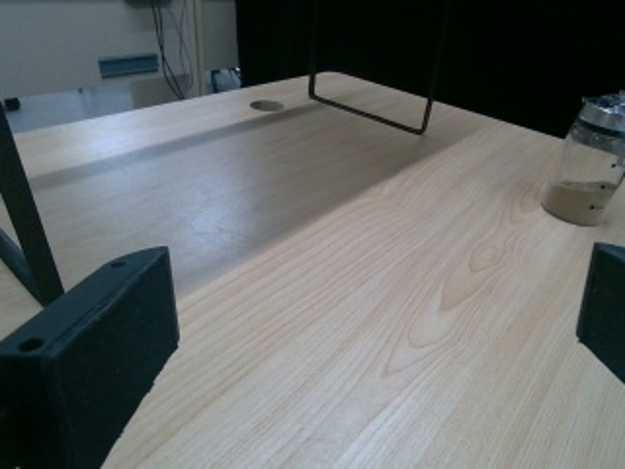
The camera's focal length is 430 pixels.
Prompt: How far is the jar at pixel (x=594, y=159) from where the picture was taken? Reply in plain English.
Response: 400 millimeters, roughly.

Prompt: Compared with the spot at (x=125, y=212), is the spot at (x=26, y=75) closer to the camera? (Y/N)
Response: N.

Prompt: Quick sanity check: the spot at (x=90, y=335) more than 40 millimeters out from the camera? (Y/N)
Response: Y.

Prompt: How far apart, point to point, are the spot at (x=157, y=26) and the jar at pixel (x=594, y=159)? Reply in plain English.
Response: The distance is about 1597 millimeters.

